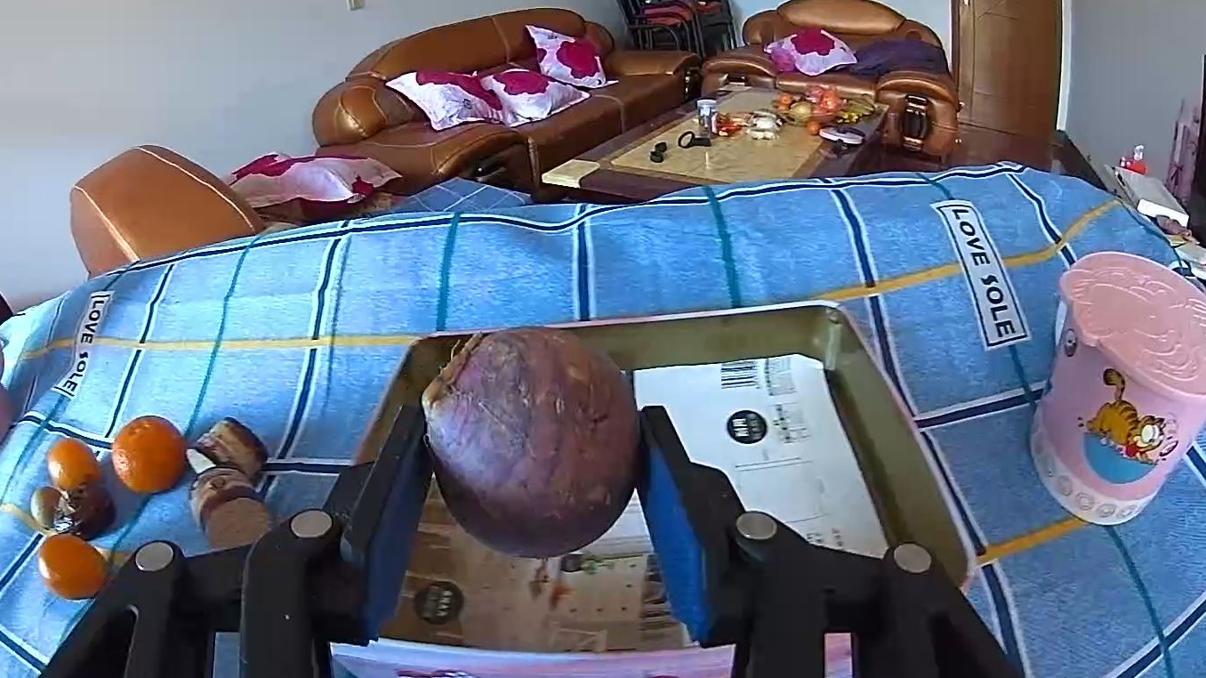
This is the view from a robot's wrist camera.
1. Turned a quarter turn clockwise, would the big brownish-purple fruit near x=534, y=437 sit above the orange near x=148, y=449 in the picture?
no
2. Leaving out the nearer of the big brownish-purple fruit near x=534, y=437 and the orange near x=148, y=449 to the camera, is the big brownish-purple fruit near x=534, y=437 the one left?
no
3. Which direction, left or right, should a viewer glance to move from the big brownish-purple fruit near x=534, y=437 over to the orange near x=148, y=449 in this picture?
left
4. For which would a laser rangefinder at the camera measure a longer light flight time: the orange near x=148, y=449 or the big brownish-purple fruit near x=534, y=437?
the orange
